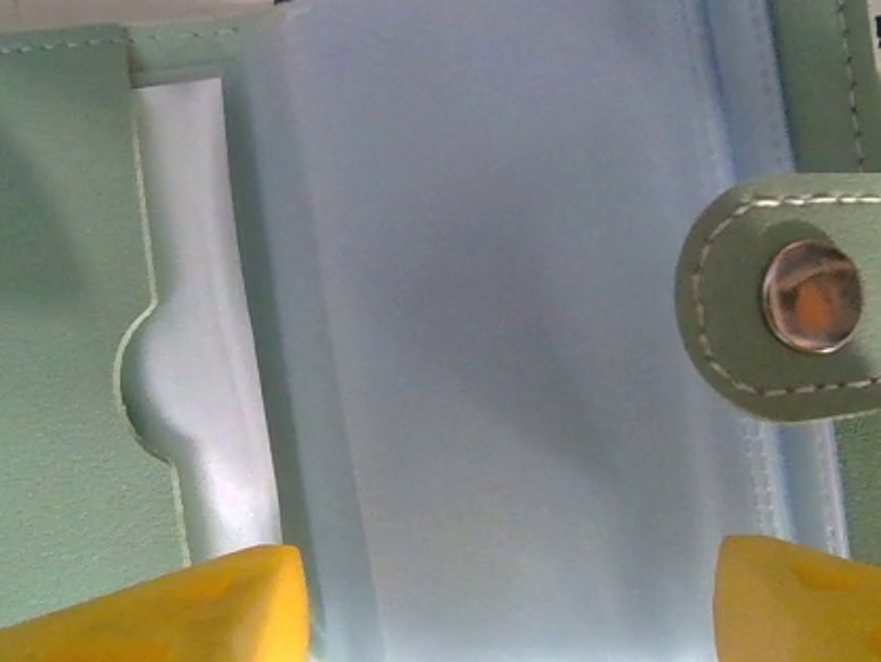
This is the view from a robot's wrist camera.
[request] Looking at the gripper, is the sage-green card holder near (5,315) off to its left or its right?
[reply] Horizontally, the sage-green card holder near (5,315) is offset from the gripper to the left.
